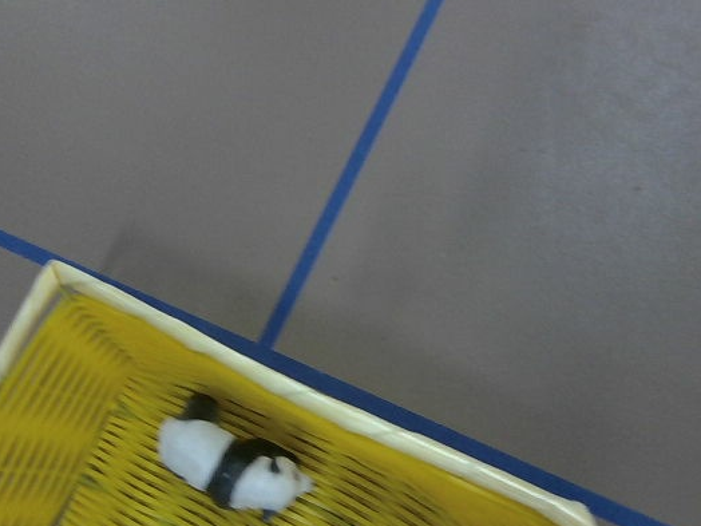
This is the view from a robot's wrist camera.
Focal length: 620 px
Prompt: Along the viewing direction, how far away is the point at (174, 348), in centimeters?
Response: Around 30.7 cm

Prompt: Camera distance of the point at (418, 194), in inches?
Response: Around 14.1 in

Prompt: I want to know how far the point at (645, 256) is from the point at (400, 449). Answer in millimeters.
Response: Around 174 mm

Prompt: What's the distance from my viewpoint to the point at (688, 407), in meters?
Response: Around 0.304 m

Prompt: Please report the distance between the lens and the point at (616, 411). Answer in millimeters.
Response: Around 310 mm

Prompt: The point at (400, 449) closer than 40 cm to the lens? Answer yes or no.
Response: Yes

